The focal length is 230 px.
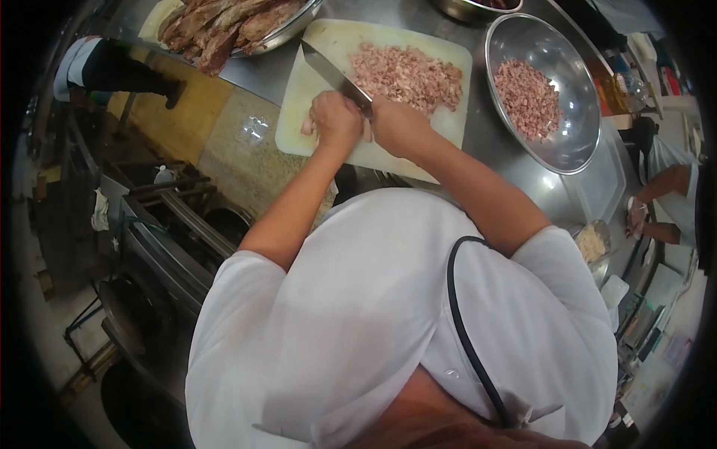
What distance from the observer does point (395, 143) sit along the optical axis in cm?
31.5

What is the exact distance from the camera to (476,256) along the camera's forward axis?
209mm

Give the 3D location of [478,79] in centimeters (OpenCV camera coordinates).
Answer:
(27.6, -33.0, 39.9)

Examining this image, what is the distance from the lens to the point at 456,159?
0.280 meters

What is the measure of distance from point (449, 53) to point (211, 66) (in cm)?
50.2

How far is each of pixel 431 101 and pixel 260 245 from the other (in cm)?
41.2

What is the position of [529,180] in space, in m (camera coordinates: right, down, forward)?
(0.459, -0.113, 0.486)

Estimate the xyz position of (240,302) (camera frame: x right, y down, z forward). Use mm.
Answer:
(-115, 77, 195)

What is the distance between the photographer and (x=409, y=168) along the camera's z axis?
46.7cm

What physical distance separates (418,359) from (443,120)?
1.449ft

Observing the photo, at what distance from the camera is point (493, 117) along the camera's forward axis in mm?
429

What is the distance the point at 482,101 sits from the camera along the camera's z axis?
16.38 inches

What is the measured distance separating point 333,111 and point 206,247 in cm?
87.0

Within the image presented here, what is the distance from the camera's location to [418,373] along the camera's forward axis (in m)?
0.127

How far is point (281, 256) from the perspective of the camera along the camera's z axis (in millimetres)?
307

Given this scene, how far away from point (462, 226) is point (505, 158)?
367 mm

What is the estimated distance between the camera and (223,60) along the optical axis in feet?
0.980
